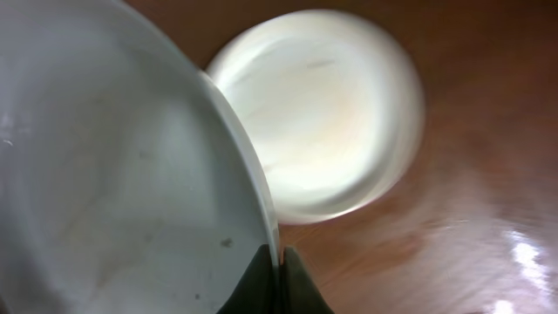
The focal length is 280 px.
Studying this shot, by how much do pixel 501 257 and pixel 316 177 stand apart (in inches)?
6.90

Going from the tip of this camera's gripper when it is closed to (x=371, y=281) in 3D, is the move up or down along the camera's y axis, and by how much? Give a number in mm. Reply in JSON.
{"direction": "down", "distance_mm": 78}

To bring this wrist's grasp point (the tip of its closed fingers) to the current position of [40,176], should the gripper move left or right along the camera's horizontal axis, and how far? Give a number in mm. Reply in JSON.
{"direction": "left", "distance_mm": 120}

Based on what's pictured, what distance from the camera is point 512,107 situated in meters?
0.26

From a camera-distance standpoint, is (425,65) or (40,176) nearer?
(40,176)

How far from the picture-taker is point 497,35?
26.8 centimetres

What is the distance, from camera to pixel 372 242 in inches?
10.10

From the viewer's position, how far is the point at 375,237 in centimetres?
25.7

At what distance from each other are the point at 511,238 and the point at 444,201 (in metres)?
0.06

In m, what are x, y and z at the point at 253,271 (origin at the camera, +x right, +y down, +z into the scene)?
(-0.006, 0.030, 0.073)

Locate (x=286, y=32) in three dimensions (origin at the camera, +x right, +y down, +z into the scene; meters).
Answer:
(0.010, -0.119, 0.273)

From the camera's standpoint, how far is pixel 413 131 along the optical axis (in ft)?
0.87

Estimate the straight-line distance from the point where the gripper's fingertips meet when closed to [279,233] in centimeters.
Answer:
17.2

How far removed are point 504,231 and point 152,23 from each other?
40.3 cm

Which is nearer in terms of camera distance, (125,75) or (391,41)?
(125,75)

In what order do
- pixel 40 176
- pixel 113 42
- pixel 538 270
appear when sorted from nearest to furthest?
1. pixel 113 42
2. pixel 40 176
3. pixel 538 270

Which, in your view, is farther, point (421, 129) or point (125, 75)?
point (421, 129)

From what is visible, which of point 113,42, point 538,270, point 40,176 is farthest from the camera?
point 538,270

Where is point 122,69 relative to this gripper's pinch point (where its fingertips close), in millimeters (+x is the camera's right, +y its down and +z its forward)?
(-61, -69, 17)

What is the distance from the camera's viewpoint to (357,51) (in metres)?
0.27

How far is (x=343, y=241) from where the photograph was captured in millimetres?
259

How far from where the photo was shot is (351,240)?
10.18 inches

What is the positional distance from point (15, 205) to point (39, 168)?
0.086 feet

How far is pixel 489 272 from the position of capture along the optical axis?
244 millimetres

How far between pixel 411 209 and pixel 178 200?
0.712ft

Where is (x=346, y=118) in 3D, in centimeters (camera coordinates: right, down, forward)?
(6.7, -3.6, 26.9)

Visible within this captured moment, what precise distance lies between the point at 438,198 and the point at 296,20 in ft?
0.70
